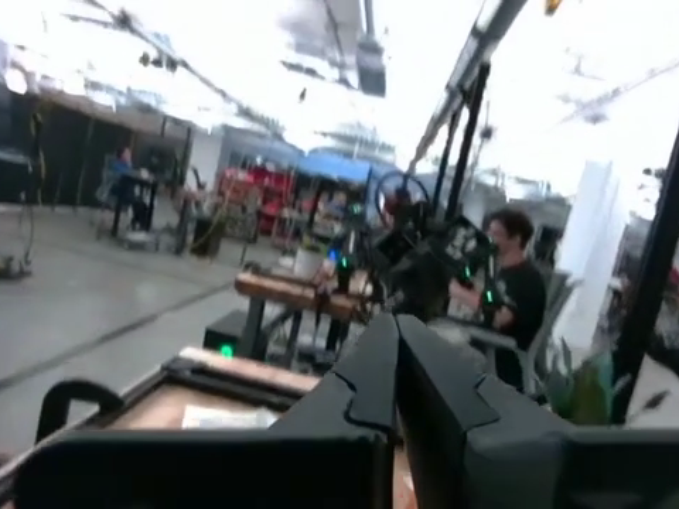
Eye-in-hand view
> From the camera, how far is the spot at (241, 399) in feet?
2.5
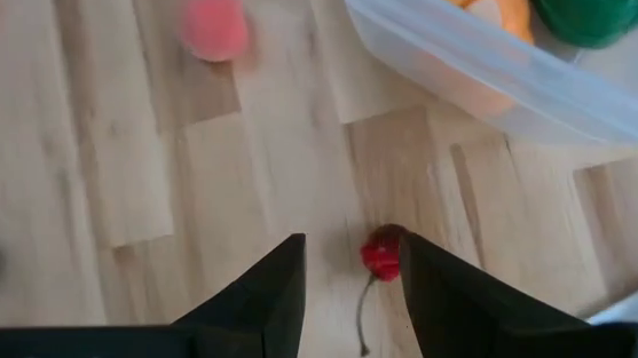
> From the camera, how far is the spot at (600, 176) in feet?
0.5
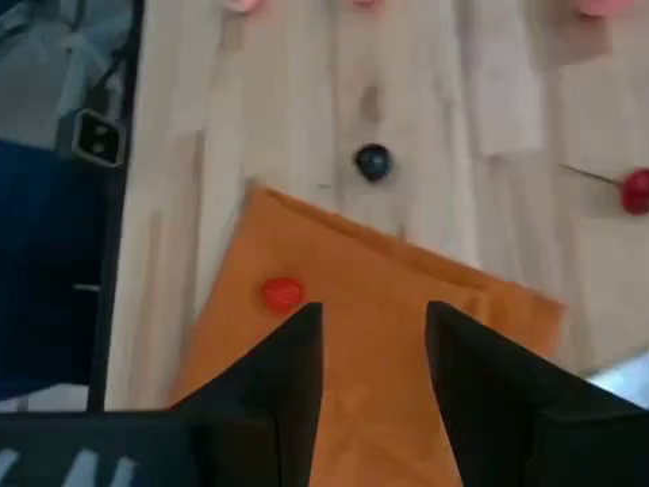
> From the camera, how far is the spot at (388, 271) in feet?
0.9
